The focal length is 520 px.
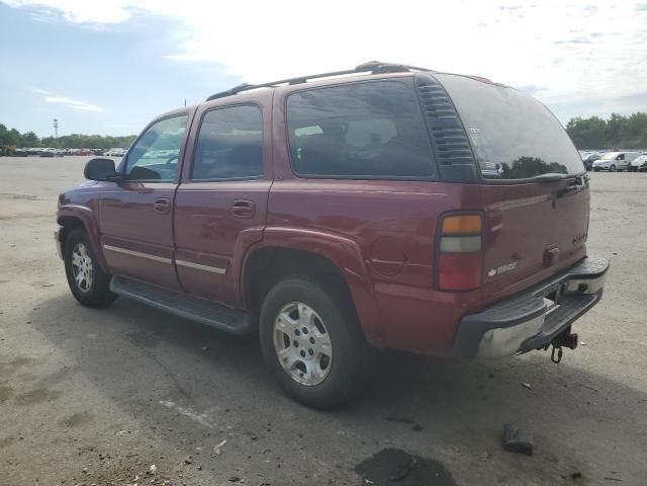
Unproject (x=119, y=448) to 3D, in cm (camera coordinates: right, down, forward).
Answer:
(-111, 112, 286)

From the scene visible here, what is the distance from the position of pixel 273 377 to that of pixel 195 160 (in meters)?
1.73

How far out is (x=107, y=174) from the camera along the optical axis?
4789 mm

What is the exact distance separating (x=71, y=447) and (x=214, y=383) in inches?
39.8

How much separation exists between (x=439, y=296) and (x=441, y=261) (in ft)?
0.58

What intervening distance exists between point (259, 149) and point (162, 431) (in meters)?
1.87

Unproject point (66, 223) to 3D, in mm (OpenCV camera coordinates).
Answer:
(-2683, -206, 5473)

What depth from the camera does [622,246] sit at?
8.30m

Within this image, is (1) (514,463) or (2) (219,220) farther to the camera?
(2) (219,220)

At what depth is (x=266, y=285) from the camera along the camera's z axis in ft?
11.9

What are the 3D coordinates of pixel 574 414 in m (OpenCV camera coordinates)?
(1.55, 1.06, 3.24)

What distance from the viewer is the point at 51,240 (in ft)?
30.6

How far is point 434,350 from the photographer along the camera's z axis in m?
2.74

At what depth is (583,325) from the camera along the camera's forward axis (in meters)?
4.76

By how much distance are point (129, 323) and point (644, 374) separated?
4294 millimetres

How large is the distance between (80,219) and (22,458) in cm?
287

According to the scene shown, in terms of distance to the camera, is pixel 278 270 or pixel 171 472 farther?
pixel 278 270

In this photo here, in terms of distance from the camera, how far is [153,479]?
2.60m

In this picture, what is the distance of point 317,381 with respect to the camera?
3213 millimetres

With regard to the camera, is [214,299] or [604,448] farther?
[214,299]

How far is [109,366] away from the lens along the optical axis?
3941 mm
